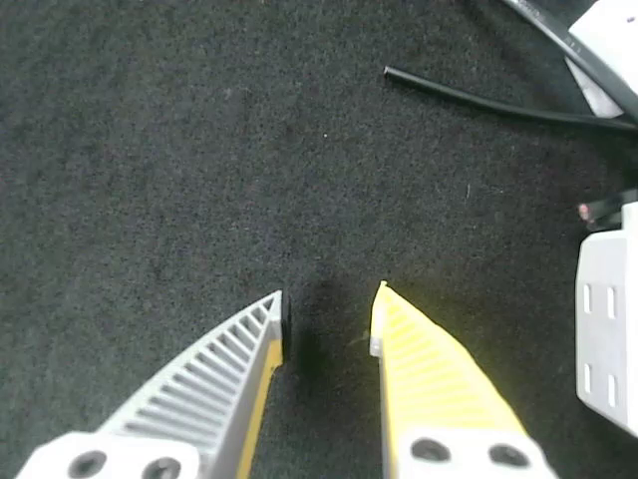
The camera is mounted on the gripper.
- Looking at this photo, what's the depth of the white slotted block at pixel 608,330?
[1] 0.11 m
[2] 0.03 m
[3] 0.21 m
[4] 0.06 m
- 1
- Say the depth of the point at 492,95.
[1] 0.07 m
[2] 0.14 m
[3] 0.03 m
- 2
- Need to know the nearer one: the point at 240,441 or the point at 159,51.
[1] the point at 159,51
[2] the point at 240,441
- 2
- how far is it the white slotted block at pixel 608,330 to the point at 502,186
[1] 0.05 m
[2] 0.02 m
- 1
- Let me check the distance from the point at 210,18 to the point at 240,441.
[1] 0.12 m
[2] 0.08 m
- 1
